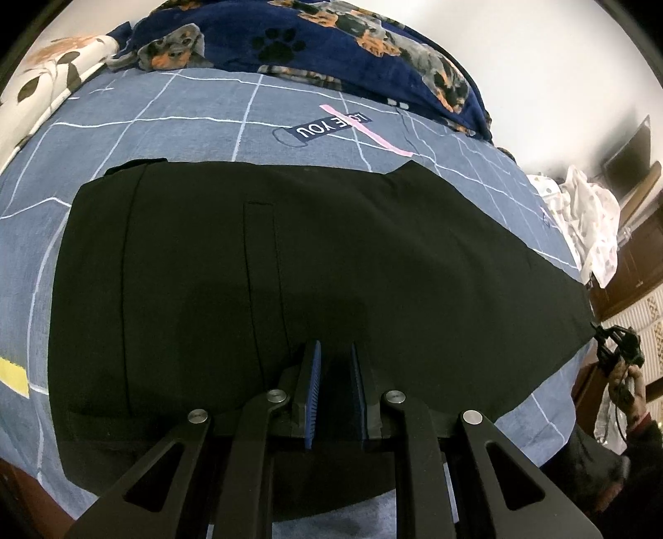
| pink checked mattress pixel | pink checked mattress not visible |
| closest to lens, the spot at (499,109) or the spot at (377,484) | the spot at (377,484) |
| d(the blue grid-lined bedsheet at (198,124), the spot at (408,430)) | 27.5 cm |
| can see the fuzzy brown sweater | no |
